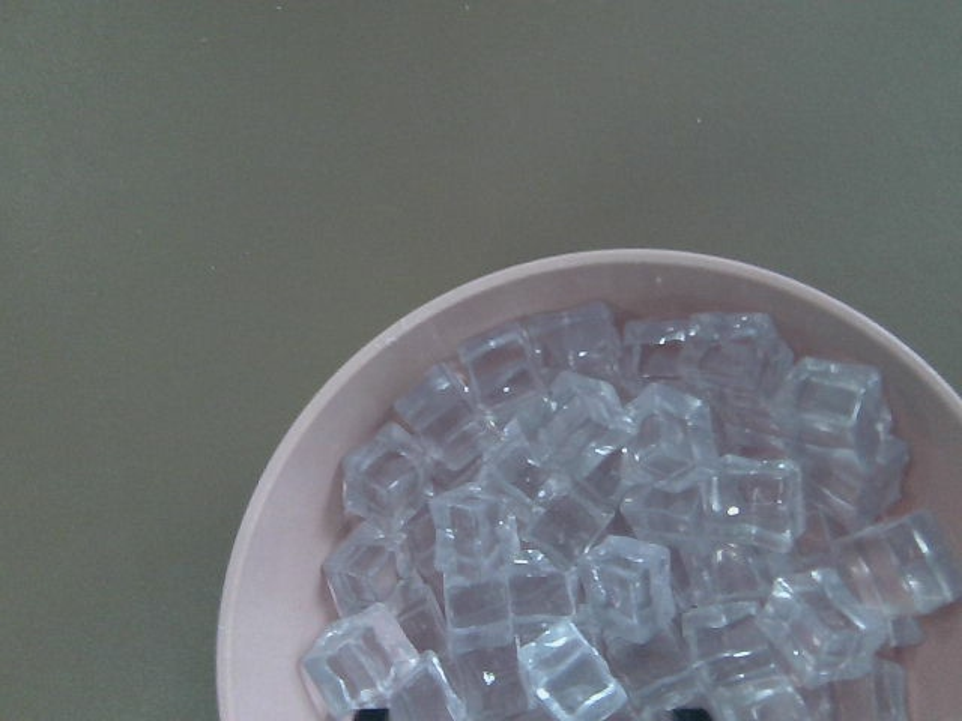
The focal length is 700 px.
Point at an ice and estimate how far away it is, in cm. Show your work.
Location: (626, 577)
Edge pixels: (620, 537), (632, 638)
Size in pixels = sqrt((632 - 620)^2 + (638 - 537)^2) = 102 px
Physical size: about 3.0 cm
Depth = focal length * physical size / size in pixels = 700 * 3.0 / 102 = 20.6 cm
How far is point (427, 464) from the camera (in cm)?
21.4
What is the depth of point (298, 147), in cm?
27.4
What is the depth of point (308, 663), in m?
0.201
